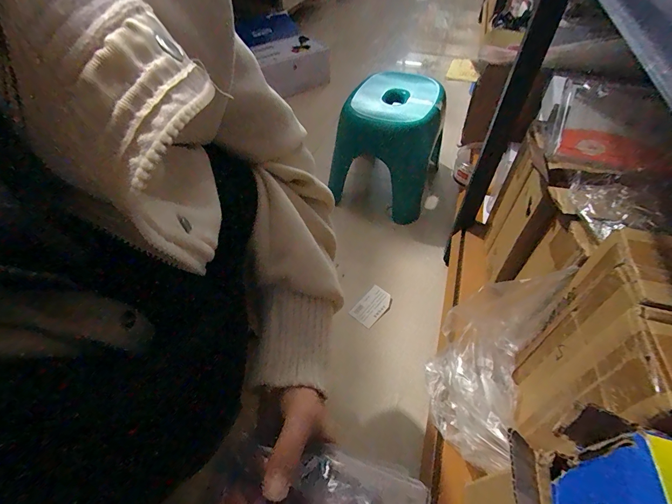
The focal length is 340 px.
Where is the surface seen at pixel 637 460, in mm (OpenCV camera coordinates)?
(151, 104, 168)

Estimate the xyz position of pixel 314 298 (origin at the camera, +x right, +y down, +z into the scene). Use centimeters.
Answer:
(-1.8, 3.9, 28.1)

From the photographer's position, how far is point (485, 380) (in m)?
0.422

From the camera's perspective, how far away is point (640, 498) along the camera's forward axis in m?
0.162

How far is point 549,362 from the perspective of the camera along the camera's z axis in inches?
14.05

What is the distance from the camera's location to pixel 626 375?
23.8 cm

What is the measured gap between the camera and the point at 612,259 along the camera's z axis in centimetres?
28.9

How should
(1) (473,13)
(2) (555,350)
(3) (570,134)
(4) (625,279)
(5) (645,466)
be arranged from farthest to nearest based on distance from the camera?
(1) (473,13) > (3) (570,134) > (2) (555,350) > (4) (625,279) > (5) (645,466)

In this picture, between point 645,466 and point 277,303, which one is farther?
point 277,303

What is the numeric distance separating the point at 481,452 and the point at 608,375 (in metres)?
0.167

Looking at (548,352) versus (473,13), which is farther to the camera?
(473,13)

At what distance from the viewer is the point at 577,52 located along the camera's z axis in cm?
58.8

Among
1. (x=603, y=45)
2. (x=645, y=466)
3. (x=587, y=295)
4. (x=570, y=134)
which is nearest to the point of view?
(x=645, y=466)

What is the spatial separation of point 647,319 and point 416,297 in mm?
502

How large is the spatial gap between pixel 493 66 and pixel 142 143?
0.742 m

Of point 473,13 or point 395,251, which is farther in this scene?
point 473,13

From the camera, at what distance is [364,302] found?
2.232 ft

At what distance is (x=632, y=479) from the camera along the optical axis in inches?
6.57

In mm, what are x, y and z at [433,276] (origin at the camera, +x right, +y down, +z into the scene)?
(214, 53, 739)

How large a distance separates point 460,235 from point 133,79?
2.016 ft

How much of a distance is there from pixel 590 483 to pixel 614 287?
164 mm

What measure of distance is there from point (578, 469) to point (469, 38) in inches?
94.59

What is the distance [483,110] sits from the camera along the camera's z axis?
747 millimetres
